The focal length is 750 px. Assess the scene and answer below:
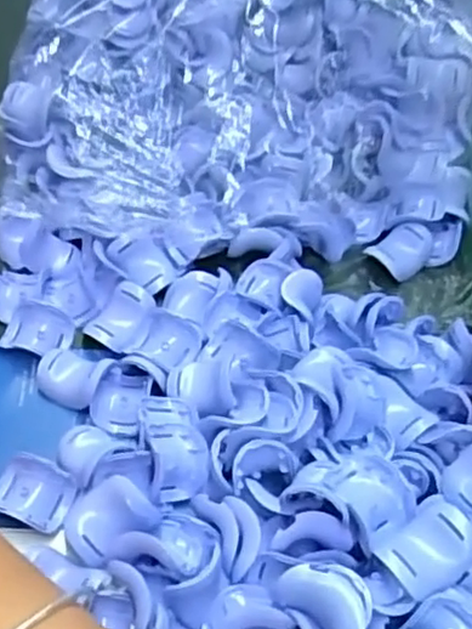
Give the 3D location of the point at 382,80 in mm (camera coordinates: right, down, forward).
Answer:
(92, -148, 505)

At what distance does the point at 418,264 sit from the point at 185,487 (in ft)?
0.702

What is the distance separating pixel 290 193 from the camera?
18.53 inches

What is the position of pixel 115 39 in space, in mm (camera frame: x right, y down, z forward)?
(-83, -187, 520)

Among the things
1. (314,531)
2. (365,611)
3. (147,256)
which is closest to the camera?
(365,611)

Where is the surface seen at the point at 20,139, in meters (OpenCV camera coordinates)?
(-0.137, -0.110, 0.470)

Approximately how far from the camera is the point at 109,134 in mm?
467

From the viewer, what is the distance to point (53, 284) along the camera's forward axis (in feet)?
1.439

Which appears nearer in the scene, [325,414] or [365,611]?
[365,611]

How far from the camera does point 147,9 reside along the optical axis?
527 millimetres

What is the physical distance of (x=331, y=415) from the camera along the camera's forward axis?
1.176 ft

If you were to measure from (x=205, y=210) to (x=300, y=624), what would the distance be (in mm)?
250

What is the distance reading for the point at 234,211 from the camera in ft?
1.436

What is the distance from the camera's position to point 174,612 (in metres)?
0.312

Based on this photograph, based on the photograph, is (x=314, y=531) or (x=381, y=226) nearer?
(x=314, y=531)

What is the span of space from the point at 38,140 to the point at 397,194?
22.9 centimetres

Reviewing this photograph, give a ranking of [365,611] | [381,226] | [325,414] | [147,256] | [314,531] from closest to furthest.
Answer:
[365,611]
[314,531]
[325,414]
[147,256]
[381,226]

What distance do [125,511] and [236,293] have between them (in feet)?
0.497

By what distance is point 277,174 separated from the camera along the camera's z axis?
46.4cm

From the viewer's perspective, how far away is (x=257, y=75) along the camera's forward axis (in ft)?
1.802

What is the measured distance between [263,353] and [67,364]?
104 mm

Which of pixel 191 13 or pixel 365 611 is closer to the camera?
pixel 365 611

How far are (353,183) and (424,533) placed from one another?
0.836 ft
